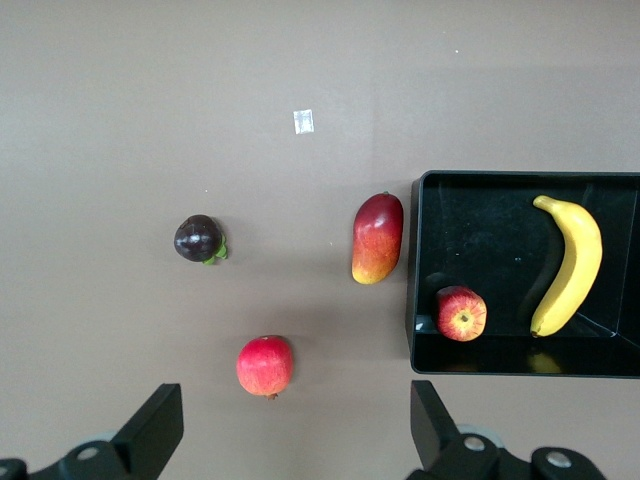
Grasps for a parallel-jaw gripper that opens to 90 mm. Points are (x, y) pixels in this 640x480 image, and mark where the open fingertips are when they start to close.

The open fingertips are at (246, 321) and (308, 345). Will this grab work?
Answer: No

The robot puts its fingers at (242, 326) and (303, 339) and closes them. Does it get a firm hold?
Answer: No

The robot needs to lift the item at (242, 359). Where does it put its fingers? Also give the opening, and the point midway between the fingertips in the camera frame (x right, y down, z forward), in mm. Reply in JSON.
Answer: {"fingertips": [[234, 353], [295, 376]], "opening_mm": 90, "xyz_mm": [-80, 167, 534]}

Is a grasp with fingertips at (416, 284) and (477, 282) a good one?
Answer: No

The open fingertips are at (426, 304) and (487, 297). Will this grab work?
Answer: Yes

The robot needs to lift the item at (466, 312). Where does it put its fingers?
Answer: [[424, 310], [490, 309]]

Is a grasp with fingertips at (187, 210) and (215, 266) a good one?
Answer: Yes

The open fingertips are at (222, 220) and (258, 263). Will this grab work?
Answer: No

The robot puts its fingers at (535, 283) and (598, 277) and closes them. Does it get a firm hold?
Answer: Yes

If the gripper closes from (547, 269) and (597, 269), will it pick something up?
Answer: Yes

